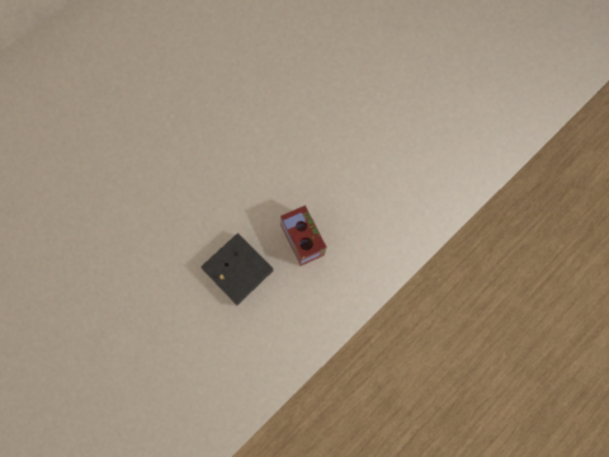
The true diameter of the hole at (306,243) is 2.2 cm.
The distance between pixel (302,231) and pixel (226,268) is 13.8 cm.
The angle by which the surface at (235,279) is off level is 0°.
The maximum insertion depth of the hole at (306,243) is 3.1 cm.
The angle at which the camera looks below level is 71°.
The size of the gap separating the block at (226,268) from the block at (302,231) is 4.4 cm.
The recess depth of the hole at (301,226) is 1.9 cm.
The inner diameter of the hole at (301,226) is 1.9 cm.
